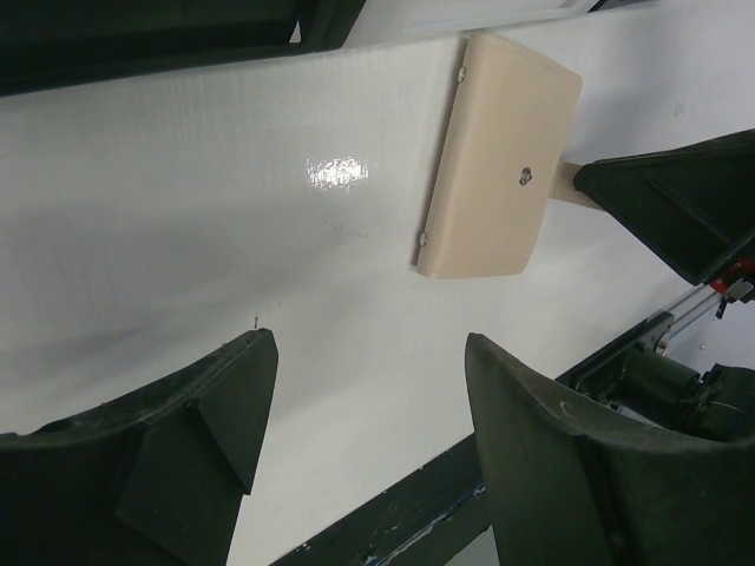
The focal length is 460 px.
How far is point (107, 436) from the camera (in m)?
0.063
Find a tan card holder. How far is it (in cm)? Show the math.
Location: (514, 105)
Edges: (475, 276), (527, 49)
Span in pixels = √((527 - 475)² + (276 - 49)²) = 233 px
True span ≈ 10.5 cm
Depth = focal length · true span / span in pixels = 460 · 10.5 / 233 = 20.7 cm
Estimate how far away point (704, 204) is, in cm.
21.5
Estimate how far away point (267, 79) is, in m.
0.149
